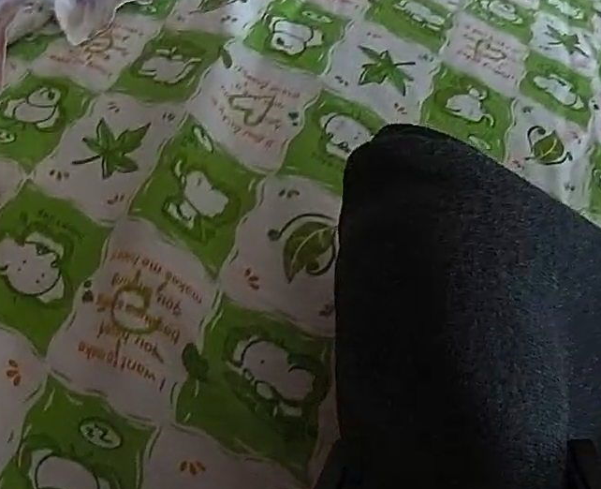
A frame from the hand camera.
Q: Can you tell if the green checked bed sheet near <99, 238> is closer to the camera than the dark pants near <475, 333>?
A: no
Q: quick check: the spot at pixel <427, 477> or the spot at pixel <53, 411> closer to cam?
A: the spot at pixel <427, 477>
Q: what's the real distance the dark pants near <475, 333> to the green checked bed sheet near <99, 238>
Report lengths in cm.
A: 11.8 cm
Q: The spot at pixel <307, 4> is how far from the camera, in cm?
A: 25.5 cm
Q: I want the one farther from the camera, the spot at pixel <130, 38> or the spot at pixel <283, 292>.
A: the spot at pixel <130, 38>
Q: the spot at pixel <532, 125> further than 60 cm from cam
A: no
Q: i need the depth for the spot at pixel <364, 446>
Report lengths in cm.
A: 10.5 cm
